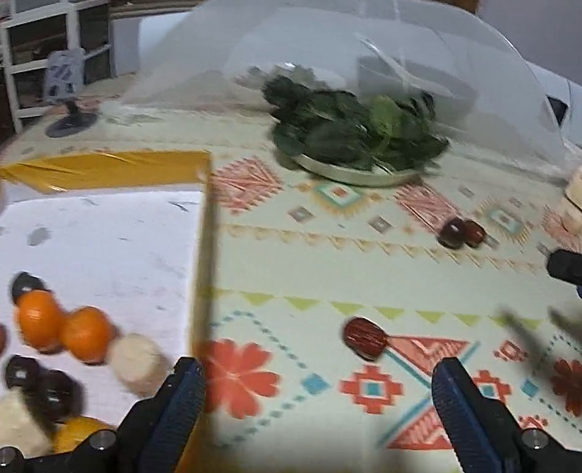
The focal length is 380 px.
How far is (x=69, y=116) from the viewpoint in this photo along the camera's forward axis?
1.566ft

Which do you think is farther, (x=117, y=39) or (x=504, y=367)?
(x=117, y=39)

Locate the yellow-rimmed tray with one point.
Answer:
[201,276]

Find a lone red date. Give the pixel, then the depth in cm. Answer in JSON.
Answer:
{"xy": [364, 339], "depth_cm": 21.6}

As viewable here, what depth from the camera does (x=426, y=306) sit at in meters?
0.258

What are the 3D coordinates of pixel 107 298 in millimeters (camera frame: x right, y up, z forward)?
(-128, -41, 235)

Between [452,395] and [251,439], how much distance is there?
0.407ft

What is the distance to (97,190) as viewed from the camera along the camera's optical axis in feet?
1.055

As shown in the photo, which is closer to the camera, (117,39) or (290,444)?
(290,444)

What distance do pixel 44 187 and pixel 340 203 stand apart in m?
0.293

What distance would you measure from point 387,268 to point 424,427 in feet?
0.435

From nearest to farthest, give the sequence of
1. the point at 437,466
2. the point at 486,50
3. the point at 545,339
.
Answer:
the point at 437,466 → the point at 545,339 → the point at 486,50

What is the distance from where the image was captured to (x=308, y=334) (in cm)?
23.2

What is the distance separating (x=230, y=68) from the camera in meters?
0.495

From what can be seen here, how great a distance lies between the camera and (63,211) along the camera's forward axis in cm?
30.3

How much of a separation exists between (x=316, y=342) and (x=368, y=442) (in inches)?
2.82

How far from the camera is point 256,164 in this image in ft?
1.292

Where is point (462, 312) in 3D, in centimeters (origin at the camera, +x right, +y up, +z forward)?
(12.8, -5.6, 25.5)

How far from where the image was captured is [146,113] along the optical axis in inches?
18.23
